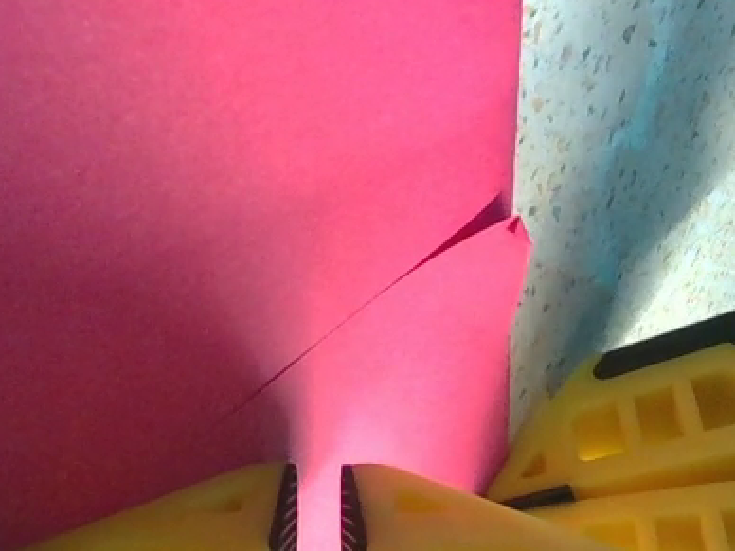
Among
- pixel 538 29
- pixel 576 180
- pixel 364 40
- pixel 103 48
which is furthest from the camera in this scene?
pixel 576 180

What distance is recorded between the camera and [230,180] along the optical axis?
0.068m

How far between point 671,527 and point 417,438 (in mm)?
48

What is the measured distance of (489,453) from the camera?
14.4 centimetres

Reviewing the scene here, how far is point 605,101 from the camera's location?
12.9cm

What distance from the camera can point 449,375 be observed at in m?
0.115

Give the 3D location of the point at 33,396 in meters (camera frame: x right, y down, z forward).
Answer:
(-0.028, 0.010, 0.060)

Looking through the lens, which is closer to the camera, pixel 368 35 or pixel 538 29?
pixel 368 35

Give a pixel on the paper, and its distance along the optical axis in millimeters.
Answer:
(82, 116), 54 millimeters

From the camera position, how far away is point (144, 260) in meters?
0.064

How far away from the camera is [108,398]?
0.067 m

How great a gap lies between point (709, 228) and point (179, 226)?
0.189 meters

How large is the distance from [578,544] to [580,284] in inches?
3.47

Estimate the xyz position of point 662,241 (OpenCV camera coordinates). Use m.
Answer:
(0.072, -0.009, 0.186)

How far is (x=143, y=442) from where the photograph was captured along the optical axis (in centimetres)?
7.2

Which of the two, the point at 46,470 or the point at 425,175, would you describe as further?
the point at 425,175

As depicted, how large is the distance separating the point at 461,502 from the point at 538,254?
2.49 inches

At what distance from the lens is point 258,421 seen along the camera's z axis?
0.085 metres
